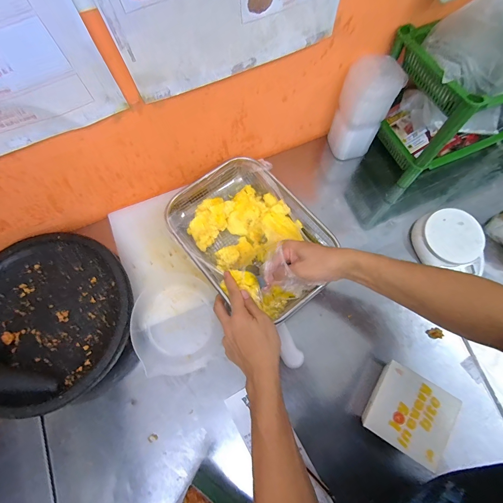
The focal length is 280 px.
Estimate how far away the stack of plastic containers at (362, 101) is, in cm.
55.2
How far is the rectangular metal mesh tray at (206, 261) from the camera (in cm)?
50.8
